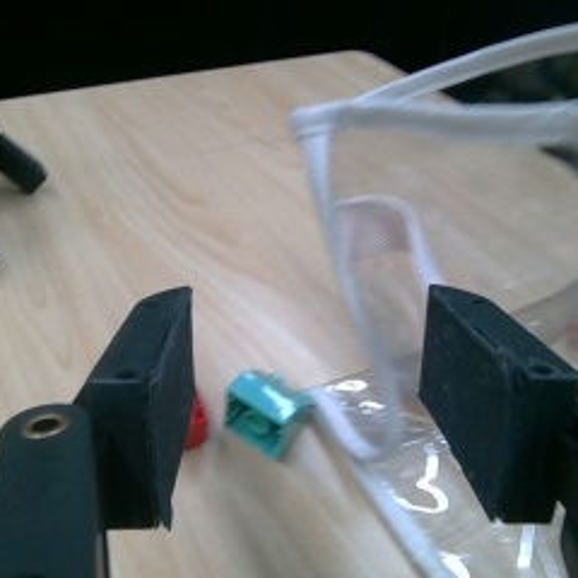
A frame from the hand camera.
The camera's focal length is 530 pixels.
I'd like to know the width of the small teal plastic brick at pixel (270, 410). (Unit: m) 0.037 meters
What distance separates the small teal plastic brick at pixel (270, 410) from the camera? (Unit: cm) 22.5 centimeters
